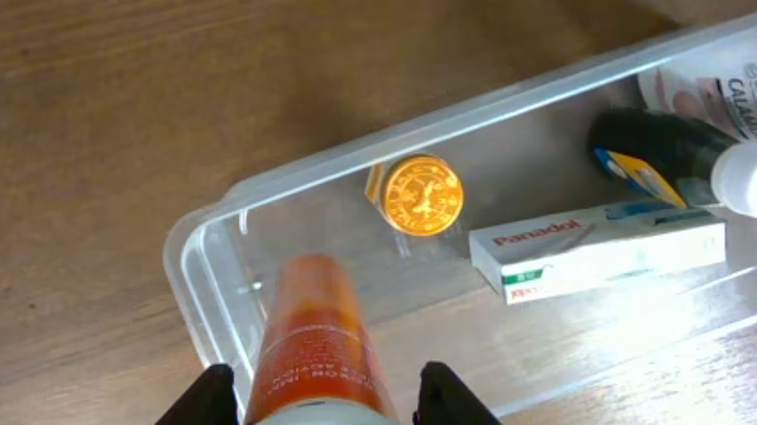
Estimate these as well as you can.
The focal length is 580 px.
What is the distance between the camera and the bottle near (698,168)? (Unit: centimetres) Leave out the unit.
25.1
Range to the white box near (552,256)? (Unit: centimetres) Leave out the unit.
29.2
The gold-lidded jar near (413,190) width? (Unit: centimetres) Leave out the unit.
4.3
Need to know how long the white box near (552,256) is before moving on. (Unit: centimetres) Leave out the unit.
12.5
